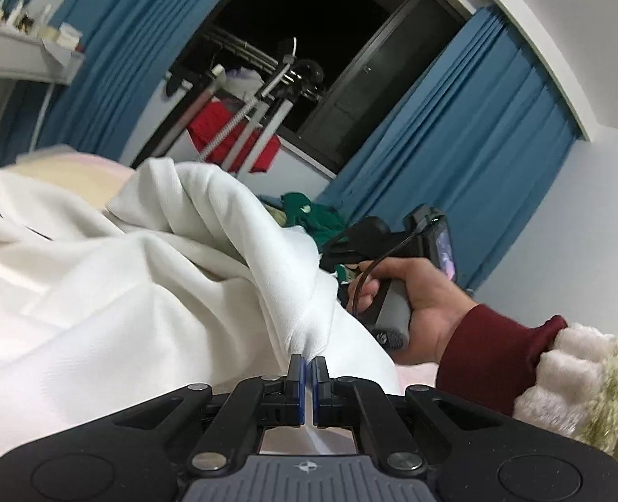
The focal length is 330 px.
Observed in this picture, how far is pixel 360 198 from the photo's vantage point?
1794 millimetres

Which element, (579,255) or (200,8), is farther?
(579,255)

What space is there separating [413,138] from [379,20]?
80.9 cm

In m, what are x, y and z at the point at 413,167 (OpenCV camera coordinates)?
(0.574, -0.467, 1.743)

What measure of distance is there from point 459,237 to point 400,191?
54.5cm

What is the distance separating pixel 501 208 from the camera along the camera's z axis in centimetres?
198.0

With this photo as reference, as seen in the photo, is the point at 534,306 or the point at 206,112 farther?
the point at 534,306

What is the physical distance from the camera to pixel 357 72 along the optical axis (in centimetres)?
172.7

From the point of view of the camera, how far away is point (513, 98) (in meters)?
1.691

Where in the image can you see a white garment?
(126, 286)

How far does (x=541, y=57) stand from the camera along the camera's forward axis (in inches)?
60.13

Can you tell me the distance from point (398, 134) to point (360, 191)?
0.381 metres

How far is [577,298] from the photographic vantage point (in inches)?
60.74

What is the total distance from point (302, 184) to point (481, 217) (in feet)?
3.865

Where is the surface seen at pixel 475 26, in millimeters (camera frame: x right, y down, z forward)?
(993, -1386, 1481)

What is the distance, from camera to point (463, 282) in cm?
212.2

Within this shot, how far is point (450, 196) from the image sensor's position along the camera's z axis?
182.2 centimetres
